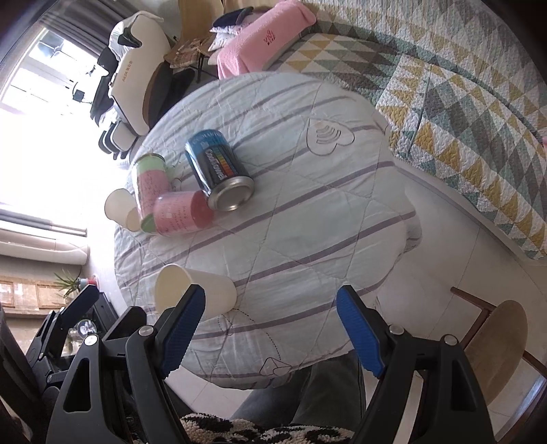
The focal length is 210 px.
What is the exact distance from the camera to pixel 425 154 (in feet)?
1.688

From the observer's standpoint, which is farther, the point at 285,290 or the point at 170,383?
the point at 170,383

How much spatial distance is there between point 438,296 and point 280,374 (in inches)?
34.19

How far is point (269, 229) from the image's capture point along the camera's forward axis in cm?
25.9

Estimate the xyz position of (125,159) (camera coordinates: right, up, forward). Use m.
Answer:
(-1.196, 0.620, 1.381)

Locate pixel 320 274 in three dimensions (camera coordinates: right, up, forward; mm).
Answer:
(56, -45, 228)

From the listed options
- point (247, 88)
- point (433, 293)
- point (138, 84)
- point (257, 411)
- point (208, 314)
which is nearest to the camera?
point (208, 314)

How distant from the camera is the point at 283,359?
8.98 inches

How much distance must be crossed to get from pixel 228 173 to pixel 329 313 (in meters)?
0.193

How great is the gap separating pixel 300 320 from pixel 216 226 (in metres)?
0.167

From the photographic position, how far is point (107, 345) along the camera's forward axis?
62mm

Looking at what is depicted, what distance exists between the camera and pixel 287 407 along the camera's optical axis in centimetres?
36.1

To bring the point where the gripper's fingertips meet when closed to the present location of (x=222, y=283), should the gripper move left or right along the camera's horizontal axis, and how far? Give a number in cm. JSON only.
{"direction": "left", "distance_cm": 5.7}

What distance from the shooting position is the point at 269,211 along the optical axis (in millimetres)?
262

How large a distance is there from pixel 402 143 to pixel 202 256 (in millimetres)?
694

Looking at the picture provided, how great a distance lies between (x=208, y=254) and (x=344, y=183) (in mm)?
204

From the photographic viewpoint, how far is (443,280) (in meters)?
0.688

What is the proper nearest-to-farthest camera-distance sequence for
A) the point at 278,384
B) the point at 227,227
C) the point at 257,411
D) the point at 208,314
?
the point at 208,314, the point at 227,227, the point at 257,411, the point at 278,384

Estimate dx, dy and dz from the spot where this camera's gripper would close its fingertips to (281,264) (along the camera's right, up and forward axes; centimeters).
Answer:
(1.3, 0.0, 11.7)

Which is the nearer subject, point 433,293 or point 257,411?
point 257,411

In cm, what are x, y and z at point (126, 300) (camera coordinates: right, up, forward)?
(-30.1, -13.9, 35.4)

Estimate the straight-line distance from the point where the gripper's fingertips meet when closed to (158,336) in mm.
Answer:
76

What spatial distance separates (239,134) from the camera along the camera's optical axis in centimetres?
30.1

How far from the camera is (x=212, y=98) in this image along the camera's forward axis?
34.5 centimetres

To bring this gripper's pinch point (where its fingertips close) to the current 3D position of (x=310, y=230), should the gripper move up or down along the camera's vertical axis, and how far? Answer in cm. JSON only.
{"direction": "up", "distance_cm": 4.1}

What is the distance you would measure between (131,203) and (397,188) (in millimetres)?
419

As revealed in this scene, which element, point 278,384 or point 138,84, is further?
point 138,84
